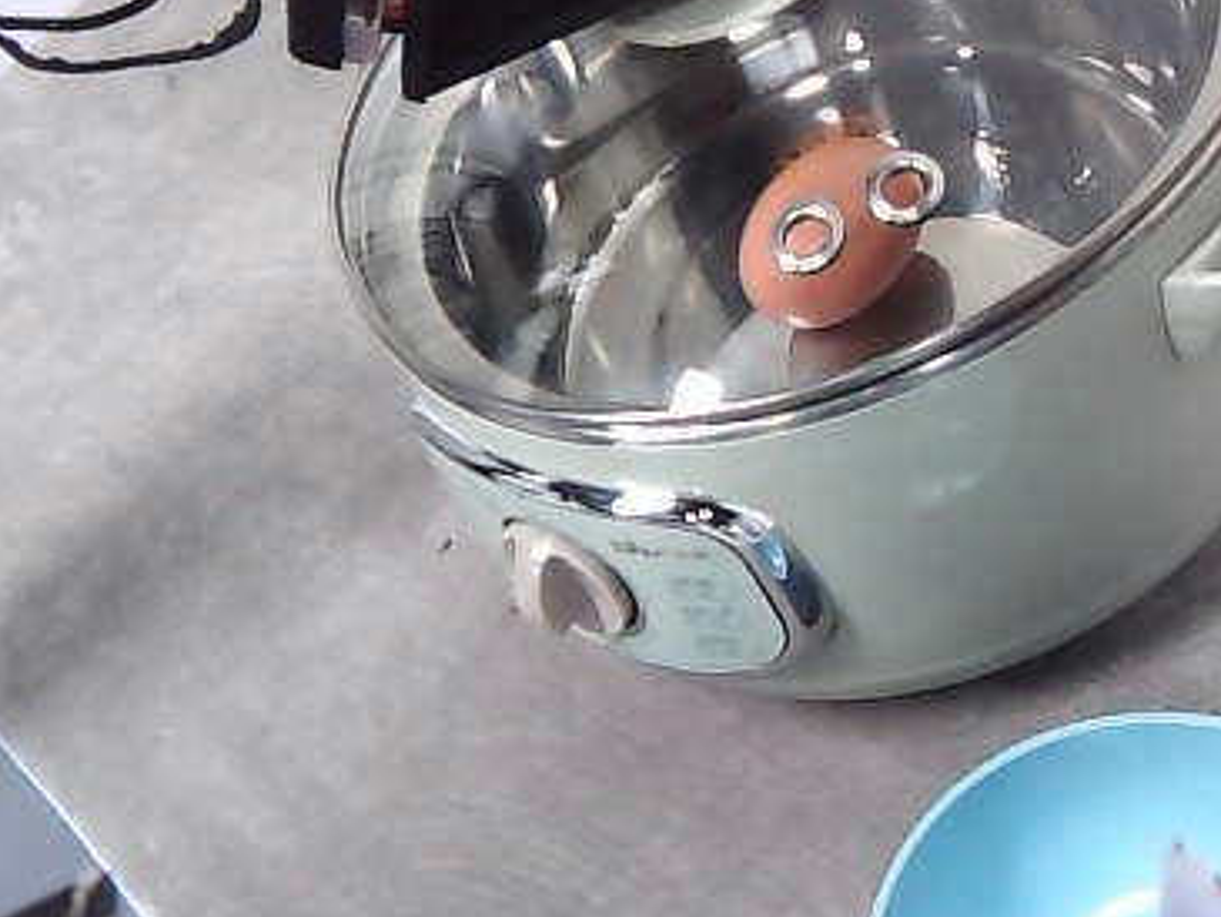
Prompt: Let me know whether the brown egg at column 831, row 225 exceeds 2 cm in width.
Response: yes

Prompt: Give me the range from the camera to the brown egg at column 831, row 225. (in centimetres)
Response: 31.4 cm

